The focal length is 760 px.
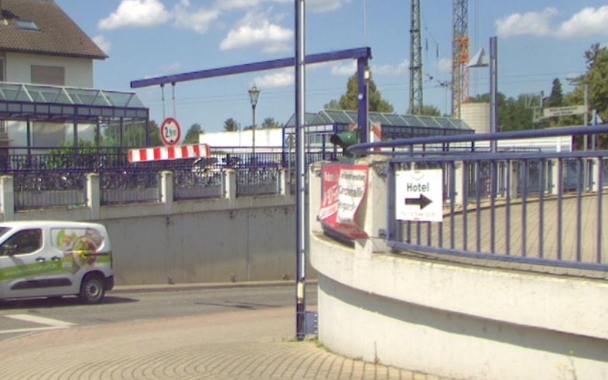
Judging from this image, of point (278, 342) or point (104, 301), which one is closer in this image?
point (278, 342)

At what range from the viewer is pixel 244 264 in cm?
2409

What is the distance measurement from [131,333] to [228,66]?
19.3 ft

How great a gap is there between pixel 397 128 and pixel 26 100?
728 inches

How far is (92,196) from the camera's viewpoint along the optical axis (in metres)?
19.6

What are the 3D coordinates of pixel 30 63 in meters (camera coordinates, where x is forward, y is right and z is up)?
(36.92, -13.75, 6.17)

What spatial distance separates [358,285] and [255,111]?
1008 inches

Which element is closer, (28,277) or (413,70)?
(28,277)

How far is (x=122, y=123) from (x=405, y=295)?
66.2ft

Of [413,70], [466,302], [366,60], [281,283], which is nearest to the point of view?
[466,302]

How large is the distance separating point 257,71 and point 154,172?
7.83 meters

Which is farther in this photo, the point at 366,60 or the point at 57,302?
the point at 57,302

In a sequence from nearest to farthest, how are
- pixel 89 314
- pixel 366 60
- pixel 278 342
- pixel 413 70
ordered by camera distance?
pixel 278 342 < pixel 366 60 < pixel 89 314 < pixel 413 70

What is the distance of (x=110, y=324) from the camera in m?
12.3

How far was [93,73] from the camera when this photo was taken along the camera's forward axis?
129ft

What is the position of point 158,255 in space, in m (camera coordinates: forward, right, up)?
(21.41, -4.18, -1.80)

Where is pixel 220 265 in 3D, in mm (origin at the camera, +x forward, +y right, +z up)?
(23286, -2617, -2255)

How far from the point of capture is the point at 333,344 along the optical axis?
8.30 metres

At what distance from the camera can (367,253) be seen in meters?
7.03

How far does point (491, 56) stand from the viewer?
18.7 m

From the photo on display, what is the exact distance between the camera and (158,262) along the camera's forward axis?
70.3 ft

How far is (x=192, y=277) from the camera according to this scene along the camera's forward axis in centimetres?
2241

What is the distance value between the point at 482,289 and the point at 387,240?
1.35 meters
